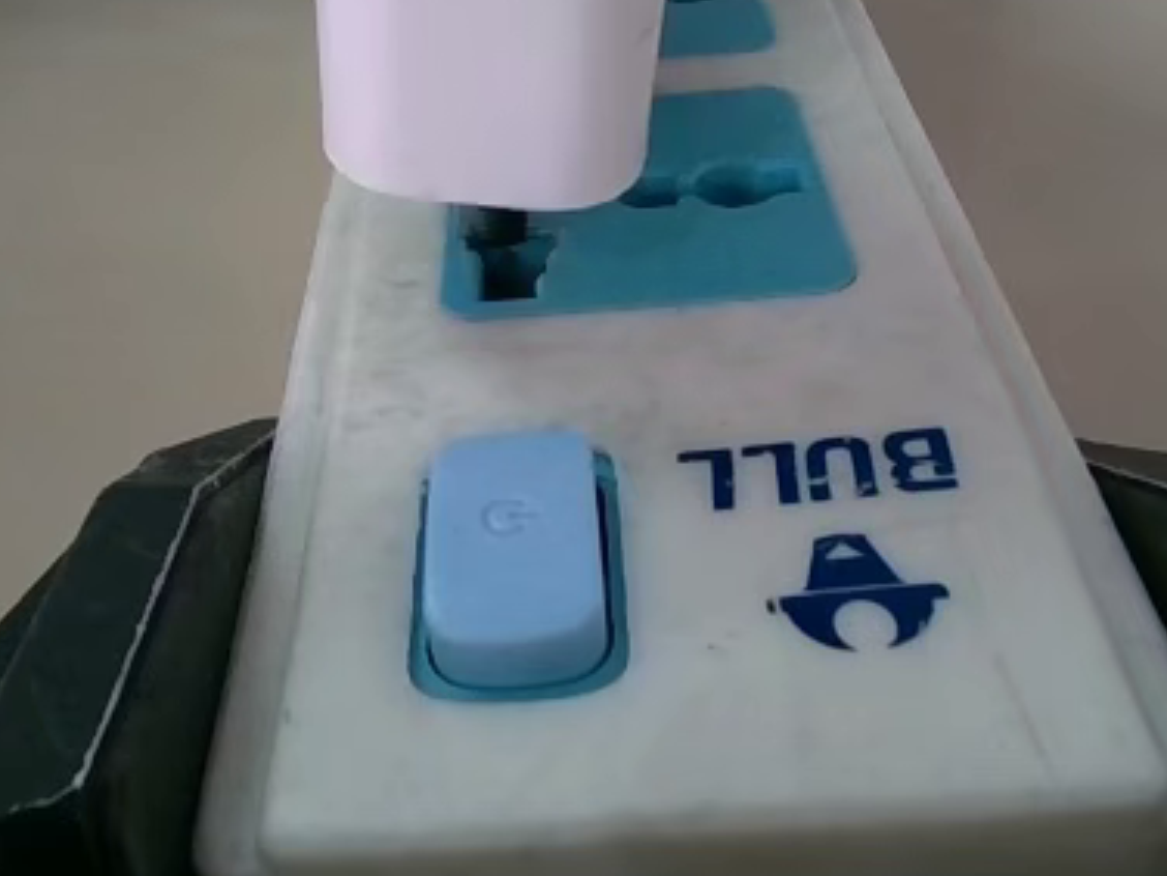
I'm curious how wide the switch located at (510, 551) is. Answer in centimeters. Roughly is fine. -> 1
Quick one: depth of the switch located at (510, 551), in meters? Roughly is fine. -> 0.07
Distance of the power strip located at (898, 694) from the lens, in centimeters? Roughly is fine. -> 7
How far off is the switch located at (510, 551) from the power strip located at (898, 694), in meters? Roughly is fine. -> 0.02
